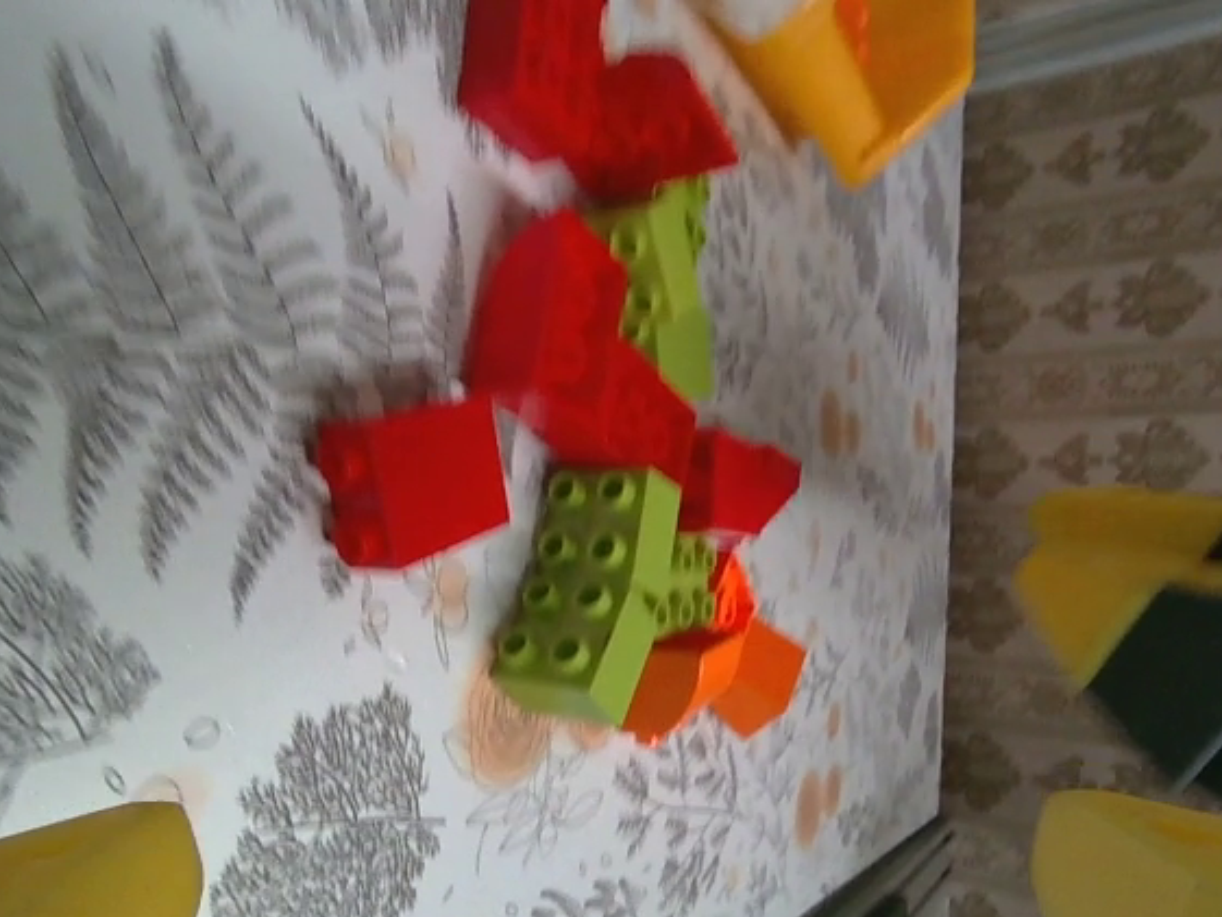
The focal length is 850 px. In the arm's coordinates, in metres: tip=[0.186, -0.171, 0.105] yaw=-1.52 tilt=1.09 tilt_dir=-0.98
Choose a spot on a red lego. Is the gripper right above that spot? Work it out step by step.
Red lego: pixel (414, 480)
Spot straight below the gripper: (142, 741)
Gap right in the picture ≈ 0.047 m
Gap up in the picture ≈ 0.046 m
Picture right, in the arm's axes = (cos(yaw), sin(yaw)) = (cos(-1.52), sin(-1.52)) = (0.051, -0.999)
Picture up, in the arm's axes = (-sin(yaw), cos(yaw)) = (0.999, 0.051)
Move = gap right × picture right + gap up × picture up = 0.047 × (0.051, -0.999) + 0.046 × (0.999, 0.051) = (0.048, -0.045) m
New position = tip + move = (0.186, -0.171) + (0.048, -0.045) = (0.234, -0.216) m
Length of the move = √(0.048² + (-0.045)²) = 0.066 m
Lined up (within 0.02 m)? 0.066 ≥ 0.02, so no
